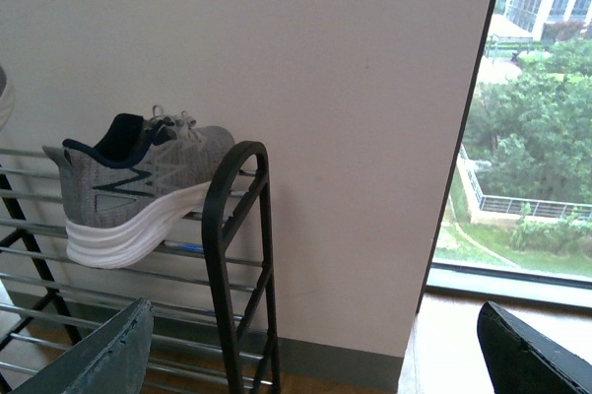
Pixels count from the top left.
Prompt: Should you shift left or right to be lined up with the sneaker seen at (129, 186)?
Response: Left

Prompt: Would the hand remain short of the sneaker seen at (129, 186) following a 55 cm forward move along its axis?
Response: Nope

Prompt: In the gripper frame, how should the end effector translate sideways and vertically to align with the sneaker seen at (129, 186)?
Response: Left 15.4 cm; down 8.4 cm

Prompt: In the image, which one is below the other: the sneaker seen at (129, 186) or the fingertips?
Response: The fingertips

